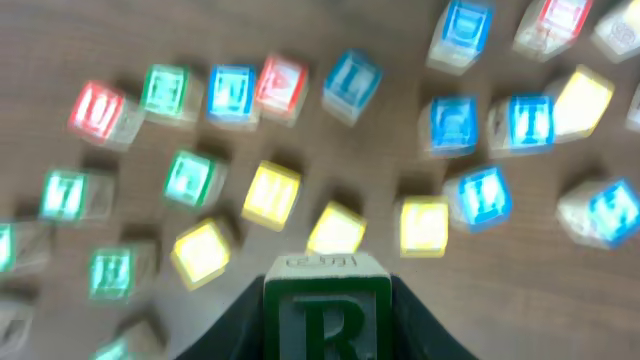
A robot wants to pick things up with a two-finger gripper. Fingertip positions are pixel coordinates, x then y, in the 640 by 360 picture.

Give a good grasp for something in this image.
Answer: [[259, 59], [265, 135]]

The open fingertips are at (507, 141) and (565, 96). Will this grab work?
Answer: No

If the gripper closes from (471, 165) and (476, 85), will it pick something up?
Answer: No

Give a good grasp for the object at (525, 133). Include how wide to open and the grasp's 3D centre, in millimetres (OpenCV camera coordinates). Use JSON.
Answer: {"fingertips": [[522, 84], [550, 154]], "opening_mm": 56, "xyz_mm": [159, -45, 240]}

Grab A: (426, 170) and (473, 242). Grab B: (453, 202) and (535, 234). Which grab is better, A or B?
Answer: A

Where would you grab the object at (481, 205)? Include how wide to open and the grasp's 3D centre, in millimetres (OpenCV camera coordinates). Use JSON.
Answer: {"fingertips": [[431, 164], [509, 223]], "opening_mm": 72, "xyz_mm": [109, 10, 238]}

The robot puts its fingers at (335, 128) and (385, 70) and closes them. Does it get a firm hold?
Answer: Yes

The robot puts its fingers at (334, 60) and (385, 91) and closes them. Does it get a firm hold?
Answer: Yes

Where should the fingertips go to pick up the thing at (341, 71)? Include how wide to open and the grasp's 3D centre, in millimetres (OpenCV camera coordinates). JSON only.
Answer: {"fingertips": [[314, 127], [382, 54]], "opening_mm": 75, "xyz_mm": [20, -67, 243]}

